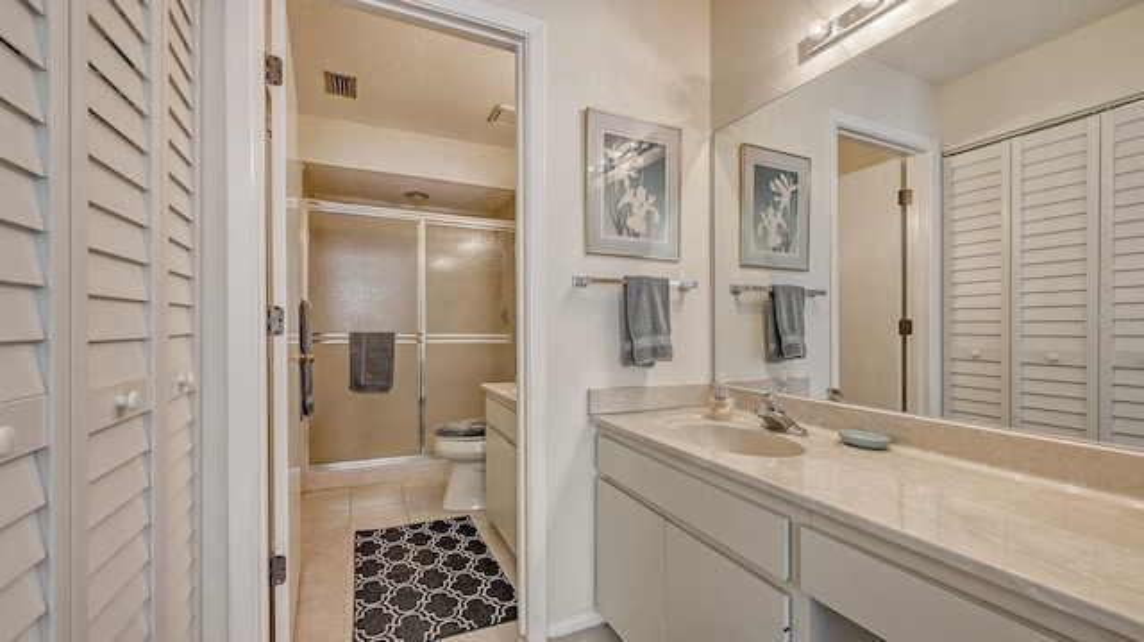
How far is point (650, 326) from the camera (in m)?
1.704
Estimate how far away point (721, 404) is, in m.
1.632
